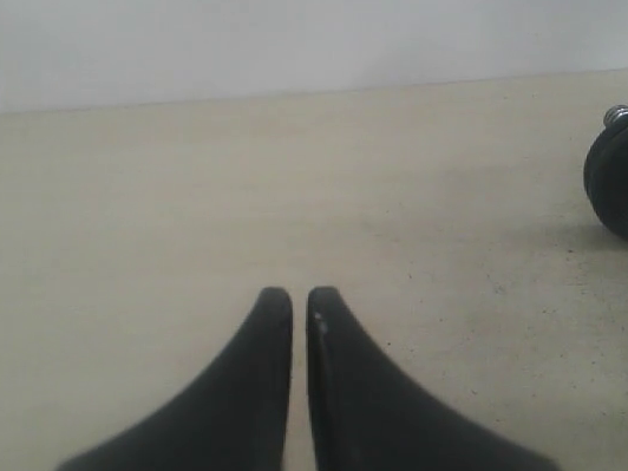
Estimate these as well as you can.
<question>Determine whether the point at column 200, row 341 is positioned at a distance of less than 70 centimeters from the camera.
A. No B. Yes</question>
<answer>B. Yes</answer>
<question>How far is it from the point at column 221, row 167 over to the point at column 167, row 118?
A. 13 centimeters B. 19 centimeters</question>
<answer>A. 13 centimeters</answer>
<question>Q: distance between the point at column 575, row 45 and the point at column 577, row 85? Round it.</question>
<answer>4 centimeters</answer>
